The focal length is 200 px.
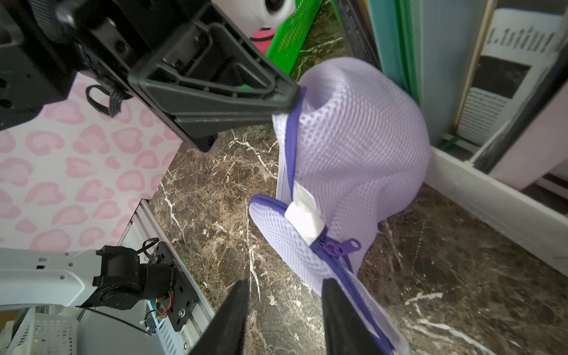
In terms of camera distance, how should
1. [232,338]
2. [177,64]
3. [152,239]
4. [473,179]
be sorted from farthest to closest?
1. [152,239]
2. [473,179]
3. [177,64]
4. [232,338]

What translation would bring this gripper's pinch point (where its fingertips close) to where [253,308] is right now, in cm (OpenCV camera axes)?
(-4.7, 14.5, 22.4)

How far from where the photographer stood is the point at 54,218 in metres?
0.515

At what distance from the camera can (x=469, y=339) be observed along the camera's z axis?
190 mm

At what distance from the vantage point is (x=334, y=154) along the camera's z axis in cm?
11.6

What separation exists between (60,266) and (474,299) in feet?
1.647

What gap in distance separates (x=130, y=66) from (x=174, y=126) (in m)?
0.039

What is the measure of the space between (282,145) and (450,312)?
0.242 meters

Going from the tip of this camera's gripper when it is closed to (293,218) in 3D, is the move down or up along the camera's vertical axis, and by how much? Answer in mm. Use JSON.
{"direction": "up", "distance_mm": 26}

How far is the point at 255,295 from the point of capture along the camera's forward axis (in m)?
0.325

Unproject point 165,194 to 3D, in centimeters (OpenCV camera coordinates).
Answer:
(-33.7, 4.4, 57.8)

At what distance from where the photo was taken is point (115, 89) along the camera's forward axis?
0.137 metres

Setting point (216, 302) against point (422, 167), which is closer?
point (422, 167)

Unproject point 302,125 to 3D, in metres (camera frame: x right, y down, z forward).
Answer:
(0.011, -0.027, 0.107)

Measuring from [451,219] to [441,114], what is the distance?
110mm

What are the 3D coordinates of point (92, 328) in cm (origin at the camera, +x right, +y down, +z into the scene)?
(-52.3, 38.5, 54.6)

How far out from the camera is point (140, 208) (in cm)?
62.9

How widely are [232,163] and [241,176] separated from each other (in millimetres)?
51

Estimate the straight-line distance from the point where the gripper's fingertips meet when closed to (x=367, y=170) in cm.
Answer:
8.8

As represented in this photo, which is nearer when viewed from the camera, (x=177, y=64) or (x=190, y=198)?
(x=177, y=64)

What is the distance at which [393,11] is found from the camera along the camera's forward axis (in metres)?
0.113

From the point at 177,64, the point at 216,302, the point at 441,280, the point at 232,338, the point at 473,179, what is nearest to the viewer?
the point at 232,338

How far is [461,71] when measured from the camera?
6.73 inches

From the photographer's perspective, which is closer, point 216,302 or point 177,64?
point 177,64

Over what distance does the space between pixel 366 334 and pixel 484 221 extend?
0.778 ft

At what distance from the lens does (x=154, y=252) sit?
0.491m

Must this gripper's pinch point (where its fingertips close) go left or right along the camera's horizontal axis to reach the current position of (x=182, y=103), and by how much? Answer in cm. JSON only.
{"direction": "left", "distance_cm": 5.7}
